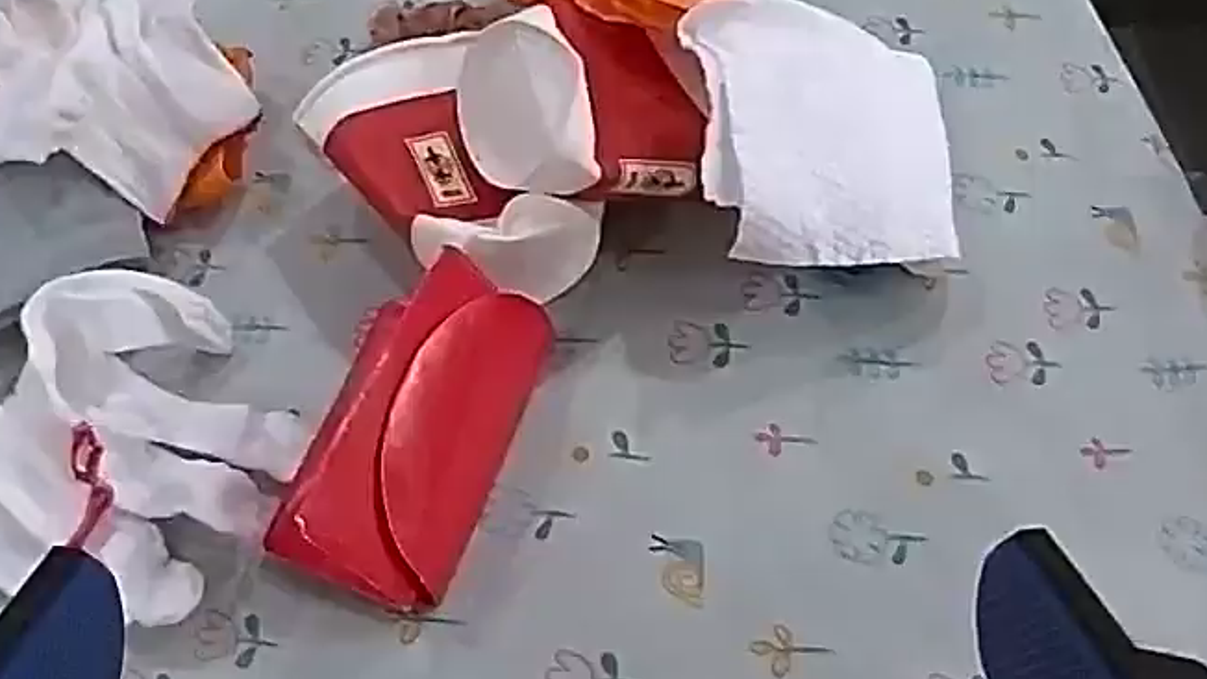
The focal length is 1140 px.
Query: Looking from the bottom of the picture upward, is the flattened red packet at (415, 441) seen later than the red paper cup?
Result: No
Query: If you covered the half of the photo that does show the flattened red packet at (415, 441), which half would stay visible, right or left?
Result: Right
